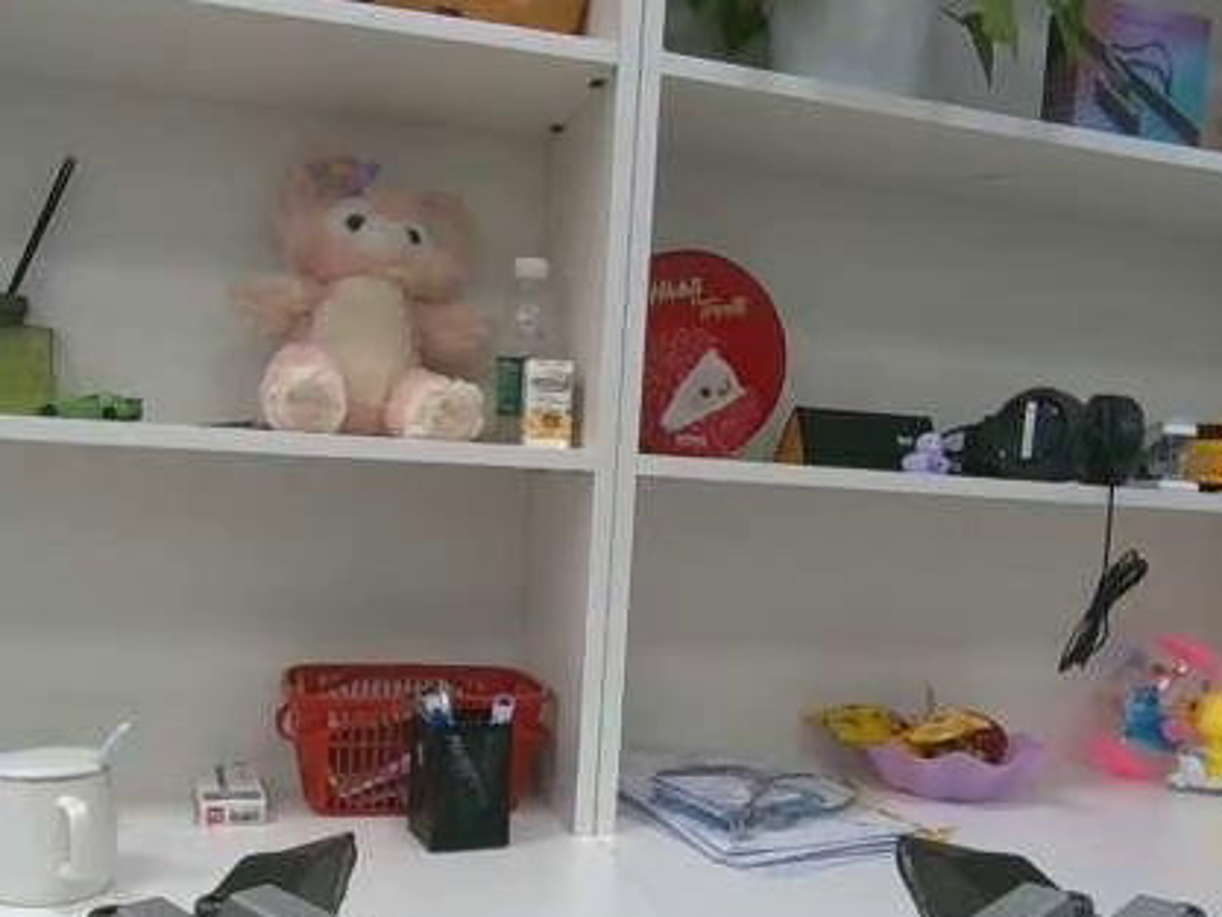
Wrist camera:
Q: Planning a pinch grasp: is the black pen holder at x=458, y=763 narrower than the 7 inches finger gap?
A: yes
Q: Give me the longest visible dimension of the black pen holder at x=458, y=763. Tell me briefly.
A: It's 4.6 inches long.
